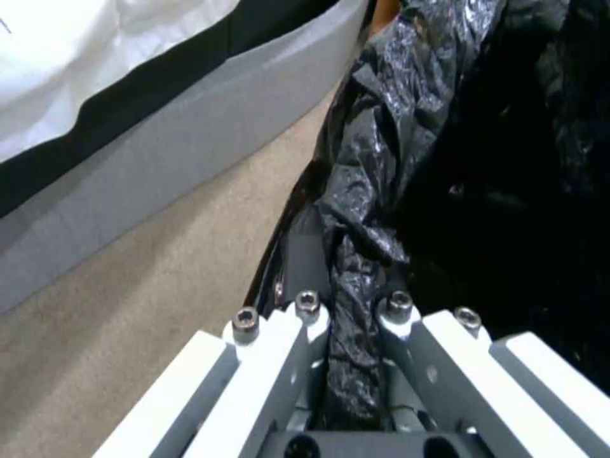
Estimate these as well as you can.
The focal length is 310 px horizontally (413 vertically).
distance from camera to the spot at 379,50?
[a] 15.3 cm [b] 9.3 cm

a

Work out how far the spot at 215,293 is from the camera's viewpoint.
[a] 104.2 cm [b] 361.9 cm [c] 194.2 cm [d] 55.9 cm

d

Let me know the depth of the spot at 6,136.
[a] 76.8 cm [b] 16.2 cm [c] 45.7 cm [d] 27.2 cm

d

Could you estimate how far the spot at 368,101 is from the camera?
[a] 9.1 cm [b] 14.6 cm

b

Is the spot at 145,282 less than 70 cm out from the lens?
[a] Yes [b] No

a

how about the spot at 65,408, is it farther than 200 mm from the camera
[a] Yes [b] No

a

